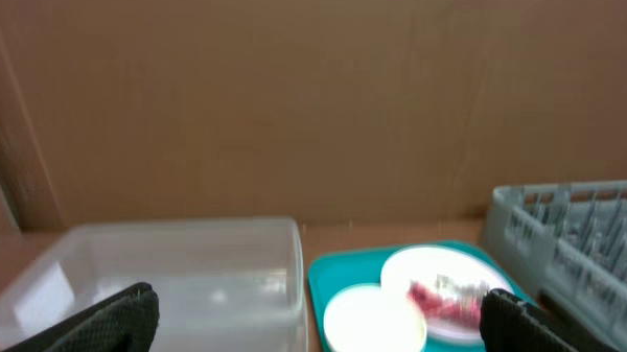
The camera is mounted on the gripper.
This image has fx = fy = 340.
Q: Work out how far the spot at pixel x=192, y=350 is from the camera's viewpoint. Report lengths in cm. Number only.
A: 35
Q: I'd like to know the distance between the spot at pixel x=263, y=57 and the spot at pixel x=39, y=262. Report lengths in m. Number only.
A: 0.41
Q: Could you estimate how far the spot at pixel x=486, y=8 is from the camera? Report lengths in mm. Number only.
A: 533
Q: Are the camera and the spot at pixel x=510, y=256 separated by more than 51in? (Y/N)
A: N
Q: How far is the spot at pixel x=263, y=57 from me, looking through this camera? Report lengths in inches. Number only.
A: 22
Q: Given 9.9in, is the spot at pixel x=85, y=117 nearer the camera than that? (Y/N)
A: N
